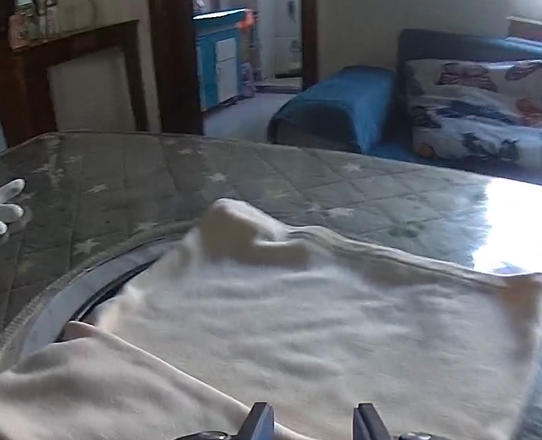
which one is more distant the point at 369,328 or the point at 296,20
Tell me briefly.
It's the point at 296,20.

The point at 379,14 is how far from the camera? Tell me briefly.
The point at 379,14 sits about 184.2 cm away.

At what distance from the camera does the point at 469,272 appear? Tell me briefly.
33.2 cm from the camera.

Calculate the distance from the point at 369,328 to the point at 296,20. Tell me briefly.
Estimated: 440.8 cm.

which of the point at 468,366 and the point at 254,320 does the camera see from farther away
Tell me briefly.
Looks like the point at 254,320.

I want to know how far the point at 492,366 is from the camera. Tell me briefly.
About 25.1 cm from the camera.

